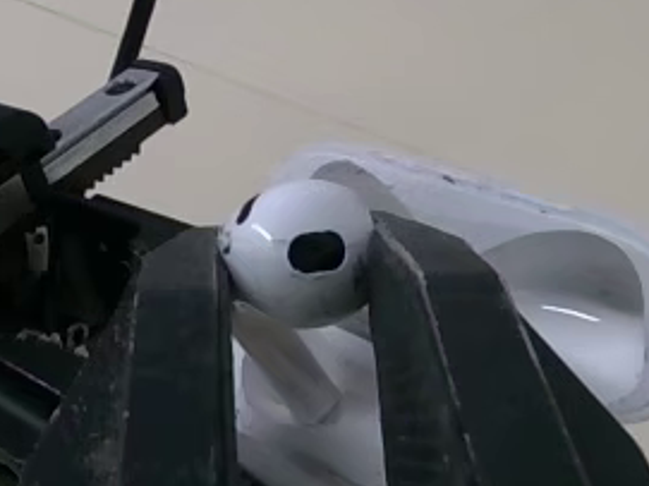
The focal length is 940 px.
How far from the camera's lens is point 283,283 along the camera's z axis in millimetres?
91

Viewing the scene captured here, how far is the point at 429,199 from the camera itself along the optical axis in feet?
0.368

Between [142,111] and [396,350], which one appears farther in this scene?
[142,111]

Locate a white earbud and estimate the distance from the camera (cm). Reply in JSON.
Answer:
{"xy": [290, 259], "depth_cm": 9.2}

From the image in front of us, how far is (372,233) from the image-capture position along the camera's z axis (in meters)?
0.095

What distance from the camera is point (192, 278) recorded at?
81 mm

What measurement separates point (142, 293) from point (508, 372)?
0.030 metres

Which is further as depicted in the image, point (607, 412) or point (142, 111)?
point (142, 111)

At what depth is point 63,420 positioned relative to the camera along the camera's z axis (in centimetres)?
7.0

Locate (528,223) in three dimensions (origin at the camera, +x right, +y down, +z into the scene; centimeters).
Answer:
(2.1, -0.2, 10.1)

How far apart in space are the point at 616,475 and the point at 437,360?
0.047ft

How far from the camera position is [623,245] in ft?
0.336

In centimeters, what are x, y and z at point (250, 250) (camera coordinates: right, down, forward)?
(-0.8, 0.1, 9.2)

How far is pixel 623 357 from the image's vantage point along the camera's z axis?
0.357 ft

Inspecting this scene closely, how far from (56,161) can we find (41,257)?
0.017m

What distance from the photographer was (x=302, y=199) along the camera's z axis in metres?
0.095
